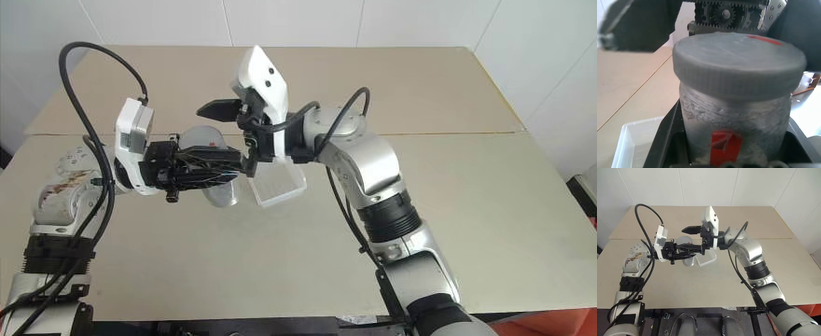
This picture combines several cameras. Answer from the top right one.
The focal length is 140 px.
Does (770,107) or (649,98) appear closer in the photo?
(770,107)

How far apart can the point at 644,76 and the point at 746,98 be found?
46.4 centimetres

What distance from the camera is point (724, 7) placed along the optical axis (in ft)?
0.312

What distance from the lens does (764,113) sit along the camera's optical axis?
2.30 inches

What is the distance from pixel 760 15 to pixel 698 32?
0.044 metres

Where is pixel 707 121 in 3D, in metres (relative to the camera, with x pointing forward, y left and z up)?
(0.059, 0.001, -0.016)

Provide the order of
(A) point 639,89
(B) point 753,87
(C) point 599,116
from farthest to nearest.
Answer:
1. (A) point 639,89
2. (C) point 599,116
3. (B) point 753,87

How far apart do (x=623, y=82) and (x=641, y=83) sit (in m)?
0.055

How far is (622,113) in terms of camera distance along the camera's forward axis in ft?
1.002

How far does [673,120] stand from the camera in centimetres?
6.5

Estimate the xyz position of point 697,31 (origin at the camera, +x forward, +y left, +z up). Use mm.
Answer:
(102, 9, 39)

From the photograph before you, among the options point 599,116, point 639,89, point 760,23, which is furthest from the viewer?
point 639,89

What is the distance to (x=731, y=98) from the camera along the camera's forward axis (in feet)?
0.177

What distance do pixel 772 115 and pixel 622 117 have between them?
0.325m

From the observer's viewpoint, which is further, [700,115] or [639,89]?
[639,89]

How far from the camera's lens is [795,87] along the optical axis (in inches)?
2.20

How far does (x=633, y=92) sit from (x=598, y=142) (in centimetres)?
15.9

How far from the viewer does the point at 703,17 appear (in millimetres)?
100

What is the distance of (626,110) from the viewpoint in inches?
12.39

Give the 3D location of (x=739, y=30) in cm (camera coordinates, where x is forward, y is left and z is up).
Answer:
(9.8, -2.1, 3.9)

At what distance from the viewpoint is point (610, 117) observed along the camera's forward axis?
11.56 inches

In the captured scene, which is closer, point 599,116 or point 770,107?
point 770,107
